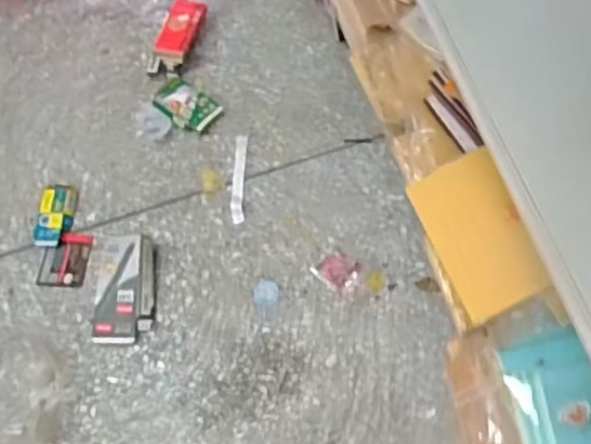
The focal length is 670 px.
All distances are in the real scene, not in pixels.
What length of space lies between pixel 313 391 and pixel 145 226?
1.452ft

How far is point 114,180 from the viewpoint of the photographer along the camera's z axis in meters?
1.336

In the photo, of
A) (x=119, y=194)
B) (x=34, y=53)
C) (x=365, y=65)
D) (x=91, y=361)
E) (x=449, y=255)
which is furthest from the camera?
(x=34, y=53)

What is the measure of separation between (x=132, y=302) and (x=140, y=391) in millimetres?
156

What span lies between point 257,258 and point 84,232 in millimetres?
355

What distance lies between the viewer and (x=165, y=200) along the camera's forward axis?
4.408 feet

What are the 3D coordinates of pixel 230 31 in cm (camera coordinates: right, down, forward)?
(-14.2, -41.1, 144.2)

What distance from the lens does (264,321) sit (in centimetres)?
119.8

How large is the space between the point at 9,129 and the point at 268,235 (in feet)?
2.030

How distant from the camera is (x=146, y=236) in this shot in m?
1.271

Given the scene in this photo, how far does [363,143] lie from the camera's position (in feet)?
4.276

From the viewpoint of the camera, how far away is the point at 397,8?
3.372 feet

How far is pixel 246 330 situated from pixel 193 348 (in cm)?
9.7

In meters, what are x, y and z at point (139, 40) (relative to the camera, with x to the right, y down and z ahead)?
(-0.343, -0.397, 1.459)

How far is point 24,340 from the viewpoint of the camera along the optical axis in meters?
1.235

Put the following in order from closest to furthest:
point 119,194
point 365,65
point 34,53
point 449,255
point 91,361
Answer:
point 449,255
point 365,65
point 91,361
point 119,194
point 34,53

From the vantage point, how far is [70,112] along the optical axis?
1413 millimetres

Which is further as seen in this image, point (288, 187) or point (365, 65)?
point (288, 187)

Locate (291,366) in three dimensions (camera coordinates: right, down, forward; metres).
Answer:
(-0.007, 0.246, 1.164)

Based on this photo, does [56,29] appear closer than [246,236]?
No

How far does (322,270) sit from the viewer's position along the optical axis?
1.212 meters

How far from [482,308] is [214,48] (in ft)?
2.979

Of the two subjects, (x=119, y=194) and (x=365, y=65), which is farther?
(x=119, y=194)
